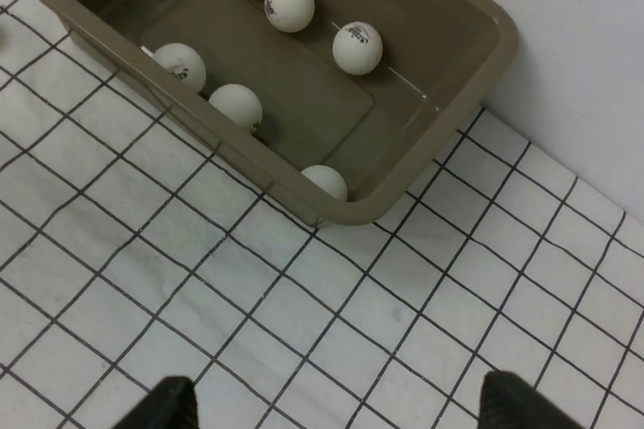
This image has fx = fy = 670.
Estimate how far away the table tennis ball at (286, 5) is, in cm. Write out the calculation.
Physical span ≈ 4.1 cm
Opposite edges: (264, 5), (314, 5)
Span in pixels = 314 - 264 = 50 px
Distance = focal length · physical span / span in pixels = 670 · 4.1 / 50 = 54.9 cm
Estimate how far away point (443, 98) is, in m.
0.537
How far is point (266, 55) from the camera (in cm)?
54.2
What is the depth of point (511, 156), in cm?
56.9
